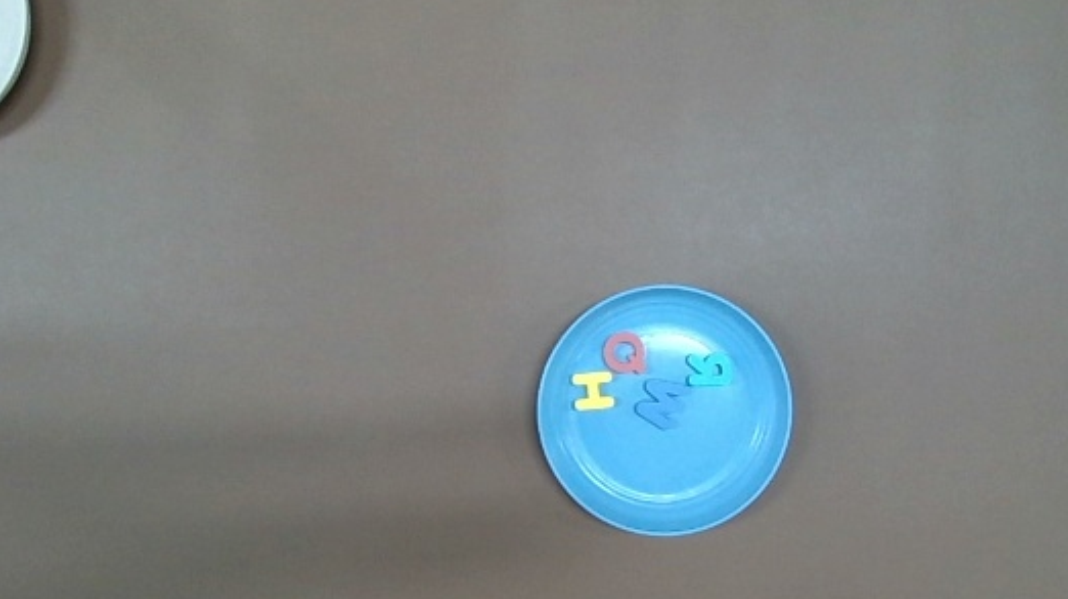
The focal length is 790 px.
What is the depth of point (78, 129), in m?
0.631
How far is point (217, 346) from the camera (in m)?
0.644
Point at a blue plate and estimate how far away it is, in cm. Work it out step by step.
Position in the image: (663, 385)
Opposite edges: (539, 410), (790, 410)
Apparent span = 790 - 539 = 251 px
Real span ≈ 19.5 cm
Depth = focal length * real span / apparent span = 790 * 19.5 / 251 = 61.4 cm
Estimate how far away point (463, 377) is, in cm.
63.9
